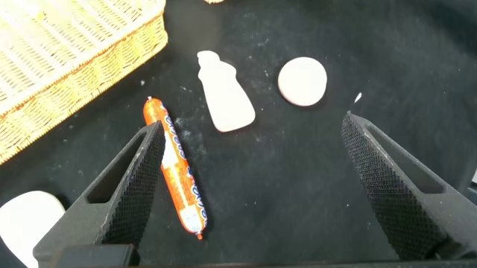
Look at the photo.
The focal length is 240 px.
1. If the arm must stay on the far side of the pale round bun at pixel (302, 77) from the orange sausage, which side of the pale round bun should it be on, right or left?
right
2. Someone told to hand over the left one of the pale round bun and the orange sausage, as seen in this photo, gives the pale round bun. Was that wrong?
yes
